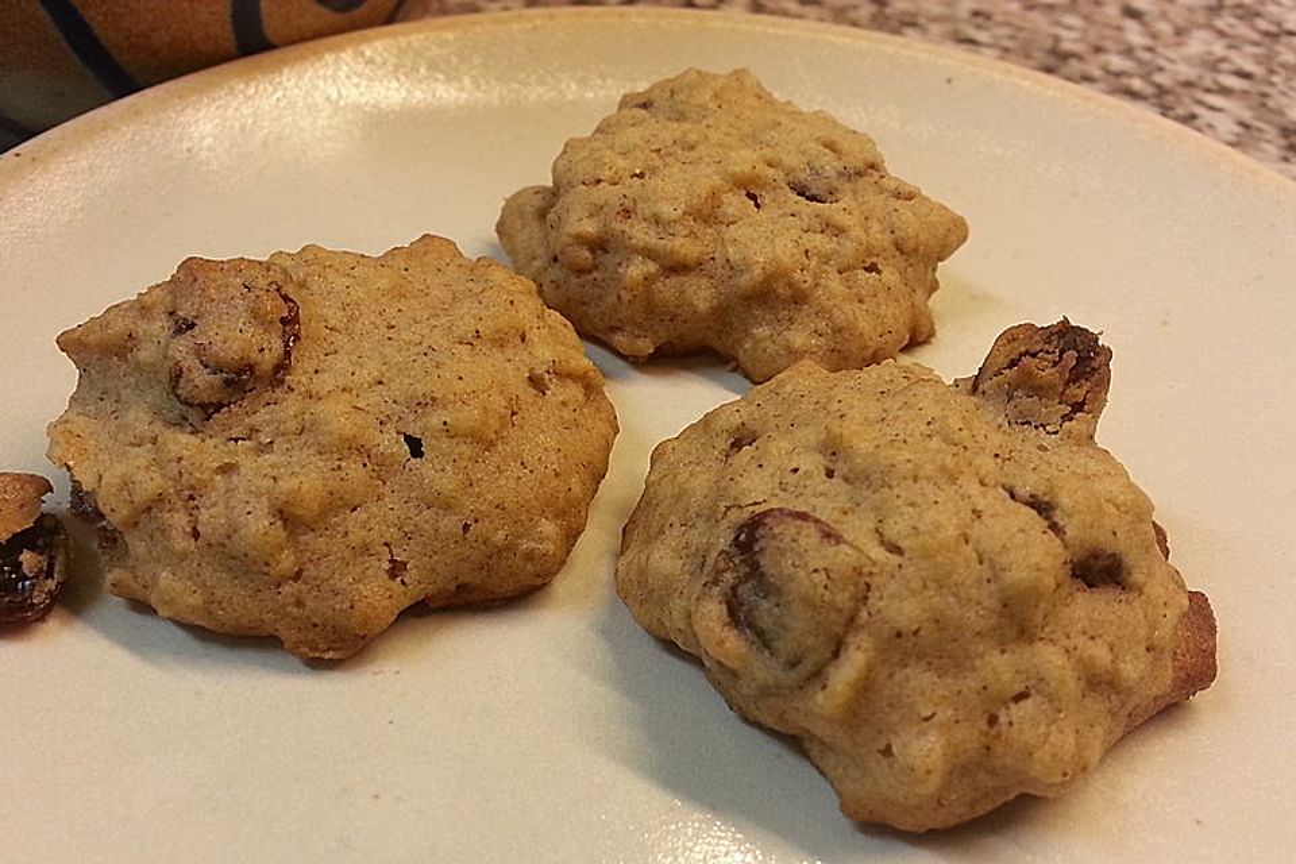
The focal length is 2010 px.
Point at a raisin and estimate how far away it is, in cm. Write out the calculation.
Pixel: (228, 331)
Edge pixels: (200, 411), (254, 261)
Span in pixels = sqrt((254 - 200)**2 + (411 - 261)**2) = 159 px
Real span ~ 1.5 cm
Distance = focal length * real span / span in pixels = 2010 * 1.5 / 159 = 19.0 cm
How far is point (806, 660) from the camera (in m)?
0.17
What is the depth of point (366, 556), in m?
0.18
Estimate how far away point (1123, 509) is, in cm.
18.1
